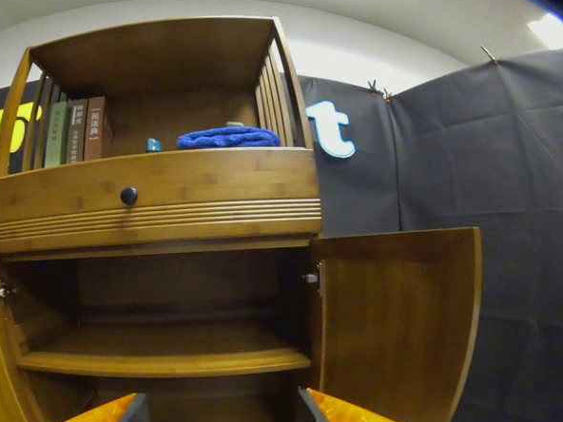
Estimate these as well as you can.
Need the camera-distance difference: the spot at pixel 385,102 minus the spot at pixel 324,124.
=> Roughly 185 mm farther from the camera.
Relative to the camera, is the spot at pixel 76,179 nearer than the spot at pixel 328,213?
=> yes
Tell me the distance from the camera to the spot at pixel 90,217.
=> 379 mm.
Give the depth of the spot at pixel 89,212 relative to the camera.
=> The spot at pixel 89,212 sits about 380 mm away.
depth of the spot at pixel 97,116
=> Roughly 603 mm.
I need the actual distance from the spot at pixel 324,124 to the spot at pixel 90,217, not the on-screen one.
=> 1000 mm or so.
